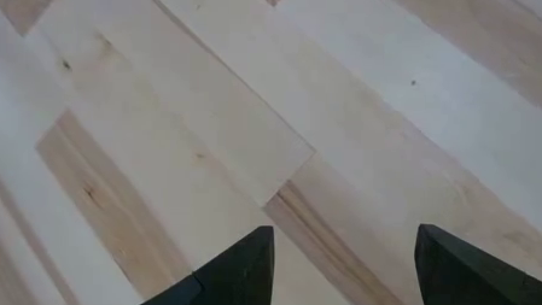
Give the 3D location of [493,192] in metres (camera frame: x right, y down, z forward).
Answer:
(0.106, 0.019, 0.181)

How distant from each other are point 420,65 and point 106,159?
20.2cm

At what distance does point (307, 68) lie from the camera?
22.8 cm

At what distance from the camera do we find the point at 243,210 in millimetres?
228

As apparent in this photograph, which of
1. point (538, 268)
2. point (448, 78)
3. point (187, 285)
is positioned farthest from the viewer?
point (448, 78)

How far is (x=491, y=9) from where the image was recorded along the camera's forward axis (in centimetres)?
19.6

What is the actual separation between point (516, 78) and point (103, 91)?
25.0cm

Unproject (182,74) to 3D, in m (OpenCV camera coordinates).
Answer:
(-0.054, -0.049, 0.258)

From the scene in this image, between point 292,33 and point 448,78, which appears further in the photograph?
point 292,33

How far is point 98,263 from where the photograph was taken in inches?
10.14

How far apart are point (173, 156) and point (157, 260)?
6.4 cm

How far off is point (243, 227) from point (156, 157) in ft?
0.242

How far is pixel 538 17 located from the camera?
0.187 metres

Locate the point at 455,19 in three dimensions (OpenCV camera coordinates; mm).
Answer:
(96, -69, 201)

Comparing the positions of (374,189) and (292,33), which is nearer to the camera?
(374,189)

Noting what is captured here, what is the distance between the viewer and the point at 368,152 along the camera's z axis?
0.678 feet

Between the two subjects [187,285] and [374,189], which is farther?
[374,189]

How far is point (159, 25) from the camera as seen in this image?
0.890ft

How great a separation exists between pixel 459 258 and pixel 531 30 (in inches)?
6.40

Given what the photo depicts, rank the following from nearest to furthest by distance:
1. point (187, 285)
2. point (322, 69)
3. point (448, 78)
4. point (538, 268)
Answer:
point (187, 285) → point (538, 268) → point (448, 78) → point (322, 69)

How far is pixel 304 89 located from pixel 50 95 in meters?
0.188

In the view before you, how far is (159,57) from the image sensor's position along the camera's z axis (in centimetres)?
26.7

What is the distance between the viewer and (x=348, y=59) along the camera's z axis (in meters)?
0.220
